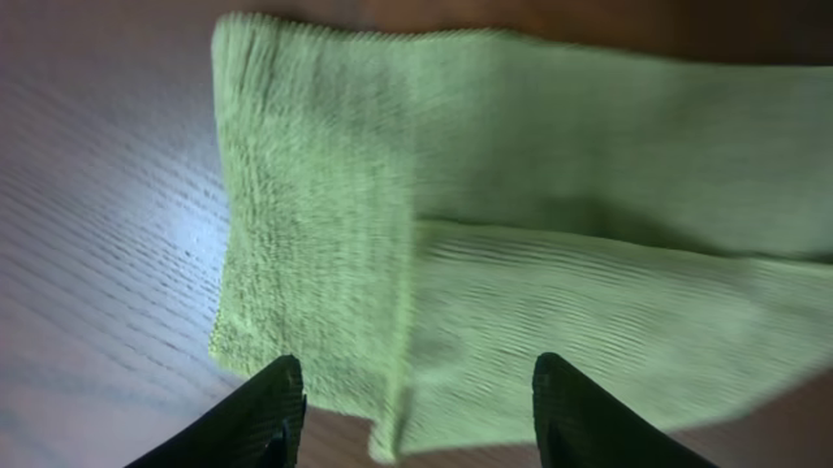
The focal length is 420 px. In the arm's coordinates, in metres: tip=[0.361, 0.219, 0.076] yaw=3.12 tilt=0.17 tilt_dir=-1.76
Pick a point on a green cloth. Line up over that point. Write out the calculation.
Green cloth: at (516, 196)
Spot straight below the gripper: (407, 266)
Offset right in the image ≈ 0.042 m
Offset up in the image ≈ 0.029 m
Image right, in the arm's axes = (cos(yaw), sin(yaw)) = (cos(3.12), sin(3.12)) = (-1.000, 0.022)
Image up, in the arm's axes = (-sin(yaw), cos(yaw)) = (-0.022, -1.000)
Move = offset right · image right + offset up · image up = 0.042 · (-1.000, 0.022) + 0.029 · (-0.022, -1.000) = (-0.043, -0.028) m
Goal = tip + move = (0.361, 0.219) + (-0.043, -0.028) = (0.318, 0.191) m
Length of the move = √((-0.043)² + (-0.028)²) = 0.051 m
Lined up before the move (within 0.02 m)? 0.051 ≥ 0.02, so no
